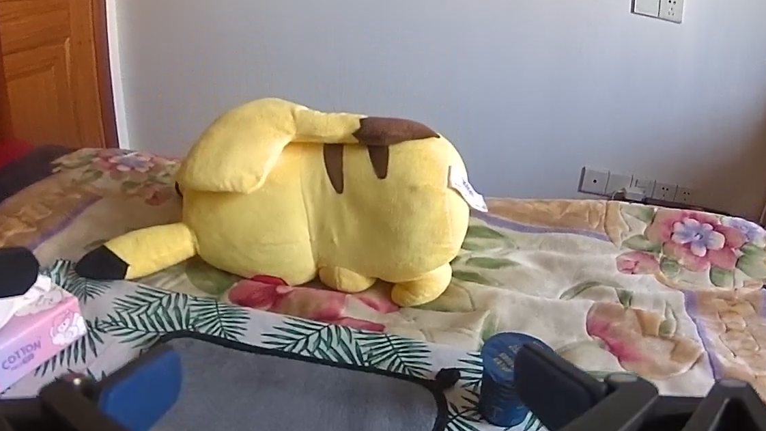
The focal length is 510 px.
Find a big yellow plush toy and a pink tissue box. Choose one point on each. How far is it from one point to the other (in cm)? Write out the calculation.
Big yellow plush toy: at (328, 218), depth ≈ 61.4 cm
Pink tissue box: at (20, 341), depth ≈ 41.5 cm
Gap in the image plane ≈ 32.4 cm
Depth gap = 61.4 − 41.5 = 19.9 cm
Total distance = √(gap in the image plane² + depth gap²) = √(32.4² + 19.9²) = 38.0 cm
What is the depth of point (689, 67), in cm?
122.4
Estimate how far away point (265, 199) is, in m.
0.61
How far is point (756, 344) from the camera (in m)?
0.51
